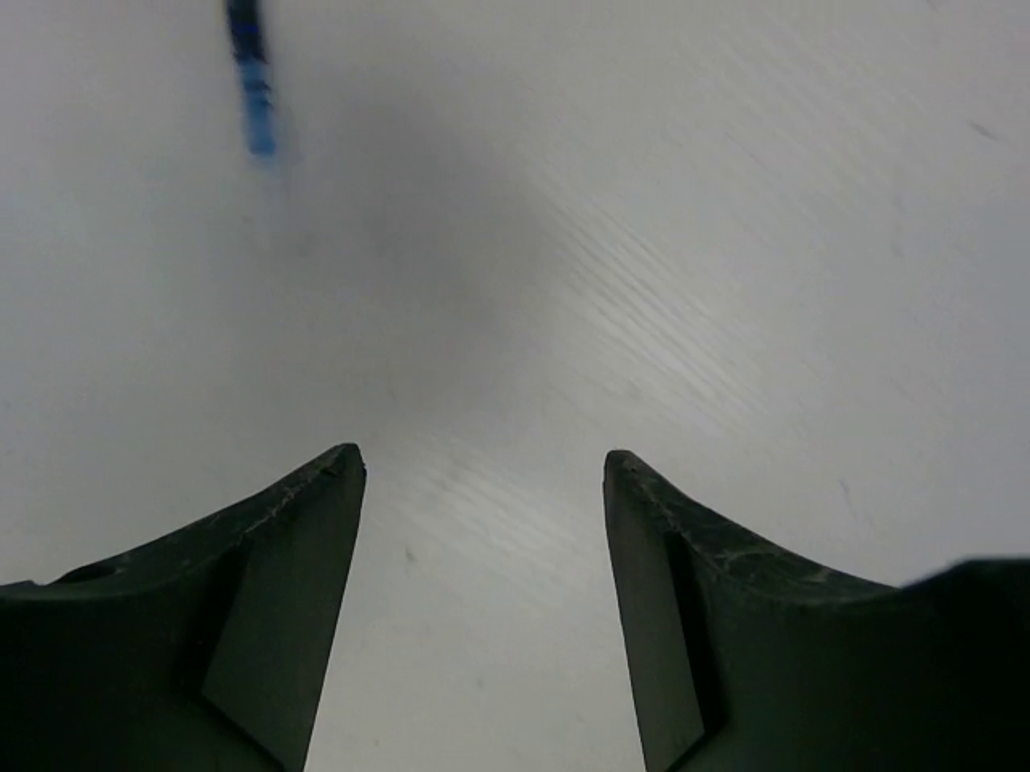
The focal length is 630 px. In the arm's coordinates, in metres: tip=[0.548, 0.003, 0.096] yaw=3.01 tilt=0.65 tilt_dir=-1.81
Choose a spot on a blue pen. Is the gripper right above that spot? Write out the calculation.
Blue pen: pixel (255, 100)
Spot straight below the gripper: (473, 393)
Gap right in the image ≈ -0.065 m
Gap up in the image ≈ 0.092 m
Image right, in the arm's axes = (cos(yaw), sin(yaw)) = (cos(3.01), sin(3.01)) = (-0.991, 0.131)
Image up, in the arm's axes = (-sin(yaw), cos(yaw)) = (-0.131, -0.991)
Move = gap right * image right + gap up * image up = -0.065 * (-0.991, 0.131) + 0.092 * (-0.131, -0.991) = (0.052, -0.100) m
New position = tip + move = (0.548, 0.003) + (0.052, -0.100) = (0.600, -0.097) m
Length of the move = sqrt(0.052^2 + (-0.100)^2) = 0.113 m
Lined up (within 0.02 m)? 0.113 >= 0.02, so no
